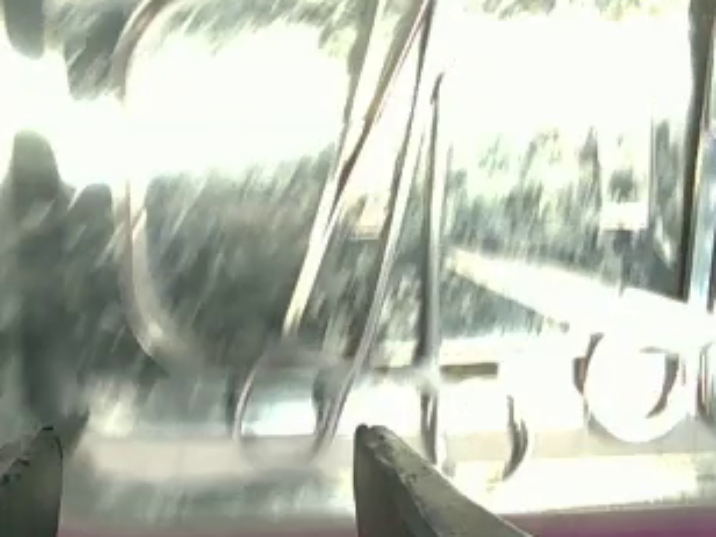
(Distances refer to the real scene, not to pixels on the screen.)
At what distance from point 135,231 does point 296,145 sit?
42 mm

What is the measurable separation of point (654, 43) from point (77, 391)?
157 mm

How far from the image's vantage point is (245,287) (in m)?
0.212

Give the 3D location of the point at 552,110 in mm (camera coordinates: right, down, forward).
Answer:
(44, -36, 216)

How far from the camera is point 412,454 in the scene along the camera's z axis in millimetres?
131

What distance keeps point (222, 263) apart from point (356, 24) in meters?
0.063

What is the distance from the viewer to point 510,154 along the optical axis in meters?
0.216

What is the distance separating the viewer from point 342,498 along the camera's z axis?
220mm

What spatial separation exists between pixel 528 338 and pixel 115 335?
0.098m

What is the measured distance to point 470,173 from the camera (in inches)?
8.48

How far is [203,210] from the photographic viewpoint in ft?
0.685

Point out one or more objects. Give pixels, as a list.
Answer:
- ring-handled instrument (384,119)

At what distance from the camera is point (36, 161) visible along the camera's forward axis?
0.665ft

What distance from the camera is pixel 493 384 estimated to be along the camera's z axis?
221 mm

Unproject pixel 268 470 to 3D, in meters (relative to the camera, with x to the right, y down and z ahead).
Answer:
(-0.022, 0.049, 0.217)
